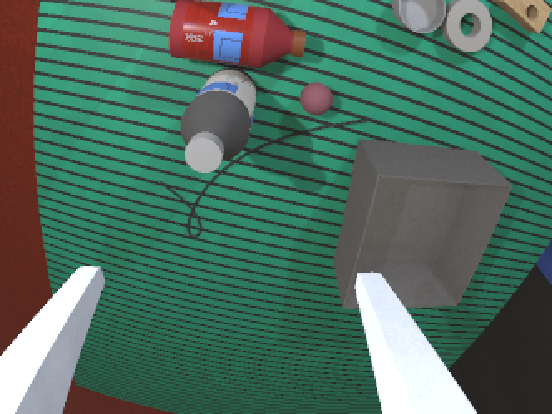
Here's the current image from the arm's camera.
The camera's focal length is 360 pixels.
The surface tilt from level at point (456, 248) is 90°.
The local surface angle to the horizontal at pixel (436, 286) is 90°.
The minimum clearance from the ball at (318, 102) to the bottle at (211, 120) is 5.3 cm.
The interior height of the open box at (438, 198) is 10.3 cm.
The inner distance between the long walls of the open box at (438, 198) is 18.5 cm.
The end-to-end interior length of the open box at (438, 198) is 21.0 cm.
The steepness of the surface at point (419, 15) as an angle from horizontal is 0°.
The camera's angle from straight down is 33°.
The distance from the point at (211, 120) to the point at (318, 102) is 16.0 cm.
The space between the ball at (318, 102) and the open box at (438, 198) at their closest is 6.6 cm.
